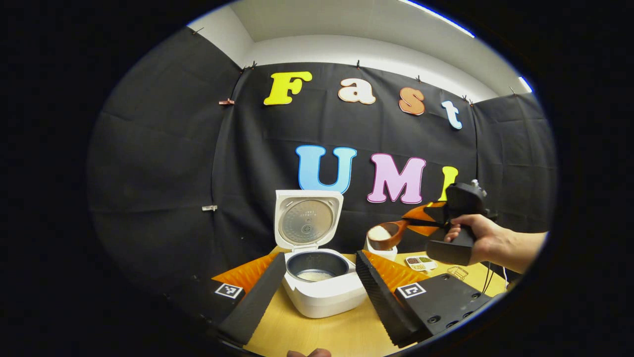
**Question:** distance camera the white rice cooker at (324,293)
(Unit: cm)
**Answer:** 29.2 centimetres

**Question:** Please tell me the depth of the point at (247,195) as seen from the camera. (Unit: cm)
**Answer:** 85.8 centimetres

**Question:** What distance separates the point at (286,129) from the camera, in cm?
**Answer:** 84.9 centimetres

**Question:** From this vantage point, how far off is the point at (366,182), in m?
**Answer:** 0.847 metres

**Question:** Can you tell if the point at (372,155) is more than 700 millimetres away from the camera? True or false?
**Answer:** true

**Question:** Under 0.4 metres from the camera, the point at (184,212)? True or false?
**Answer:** false

